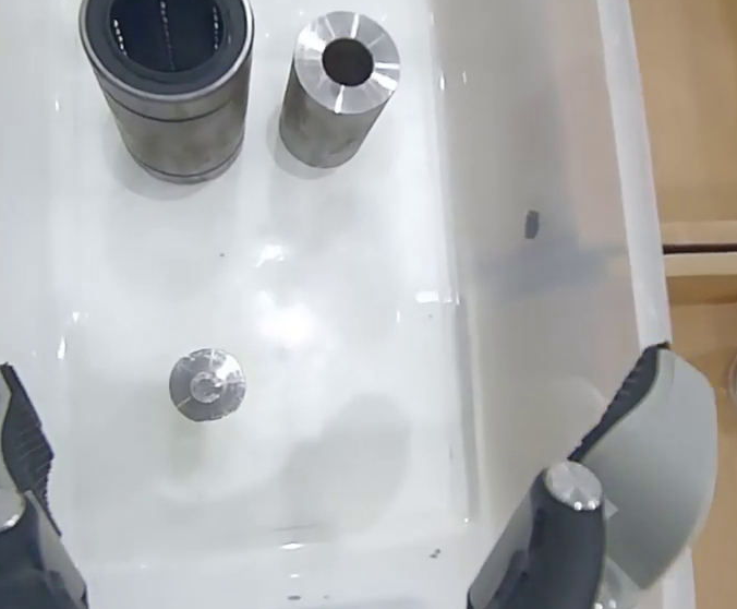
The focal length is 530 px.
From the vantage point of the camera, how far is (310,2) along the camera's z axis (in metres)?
0.24

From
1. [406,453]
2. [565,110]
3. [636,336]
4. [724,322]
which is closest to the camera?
[636,336]

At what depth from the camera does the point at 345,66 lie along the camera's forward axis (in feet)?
0.63

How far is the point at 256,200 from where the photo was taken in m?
0.22

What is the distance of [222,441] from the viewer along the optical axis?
8.24 inches

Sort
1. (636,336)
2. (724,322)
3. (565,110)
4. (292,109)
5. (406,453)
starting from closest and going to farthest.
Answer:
1. (636,336)
2. (565,110)
3. (292,109)
4. (406,453)
5. (724,322)

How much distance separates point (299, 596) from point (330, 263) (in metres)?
0.14

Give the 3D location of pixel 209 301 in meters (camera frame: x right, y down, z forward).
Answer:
(-0.068, -0.001, 0.214)

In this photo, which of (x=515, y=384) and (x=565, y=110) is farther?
(x=515, y=384)

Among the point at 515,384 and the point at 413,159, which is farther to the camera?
the point at 413,159

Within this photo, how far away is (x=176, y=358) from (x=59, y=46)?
141 mm

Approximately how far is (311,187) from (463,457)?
13.8 cm

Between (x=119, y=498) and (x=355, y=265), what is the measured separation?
0.454ft

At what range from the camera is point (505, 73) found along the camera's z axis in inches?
8.14

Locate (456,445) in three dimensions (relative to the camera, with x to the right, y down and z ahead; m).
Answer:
(0.037, 0.063, 0.234)

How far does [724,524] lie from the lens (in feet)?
0.85

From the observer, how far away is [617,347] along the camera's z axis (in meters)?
0.16

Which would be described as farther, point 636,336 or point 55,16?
point 55,16

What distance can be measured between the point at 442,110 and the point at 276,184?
86mm

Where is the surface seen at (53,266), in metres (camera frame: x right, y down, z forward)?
(-0.128, -0.016, 0.197)

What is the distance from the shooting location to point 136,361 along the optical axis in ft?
0.67

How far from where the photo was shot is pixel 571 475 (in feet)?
0.29
